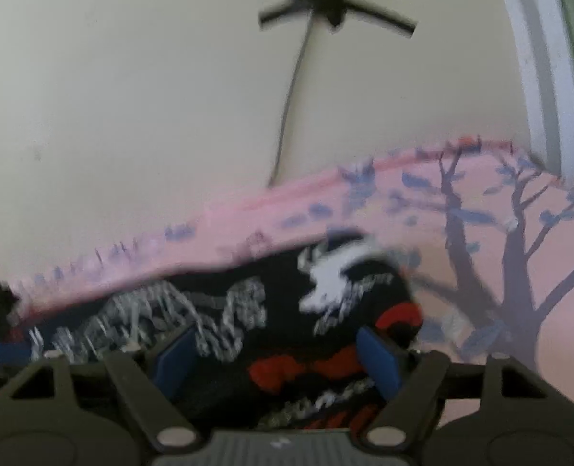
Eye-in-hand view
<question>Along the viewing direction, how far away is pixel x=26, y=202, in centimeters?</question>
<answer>50.0 centimeters from the camera.</answer>
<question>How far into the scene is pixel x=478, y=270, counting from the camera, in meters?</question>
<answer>It's about 0.212 meters away.</answer>
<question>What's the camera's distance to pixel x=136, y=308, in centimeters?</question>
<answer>Roughly 22.3 centimeters from the viewpoint.</answer>
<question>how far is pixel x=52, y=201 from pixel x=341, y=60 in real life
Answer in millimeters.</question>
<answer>Looks like 491 millimeters.</answer>
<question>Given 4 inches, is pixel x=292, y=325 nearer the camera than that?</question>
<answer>no</answer>
